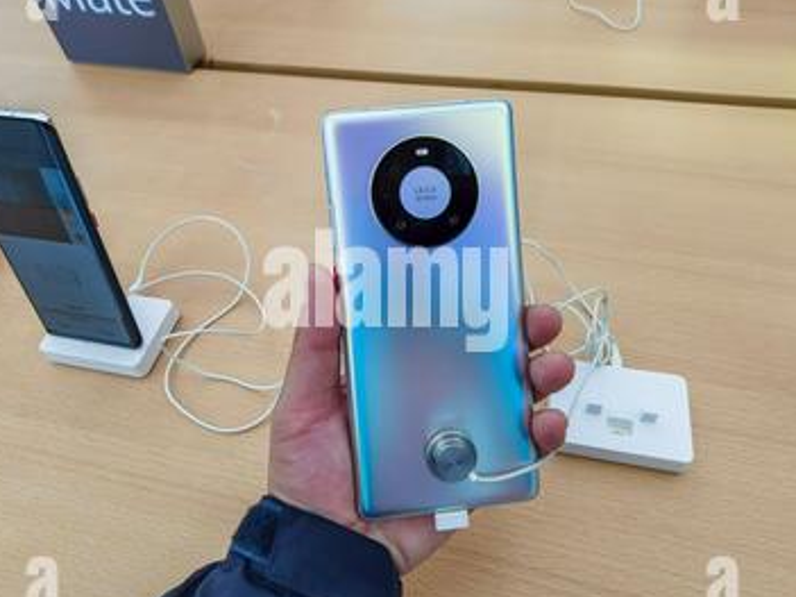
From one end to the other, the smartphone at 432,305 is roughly 18 cm.
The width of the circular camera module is 5 cm.
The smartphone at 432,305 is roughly 8 cm across.
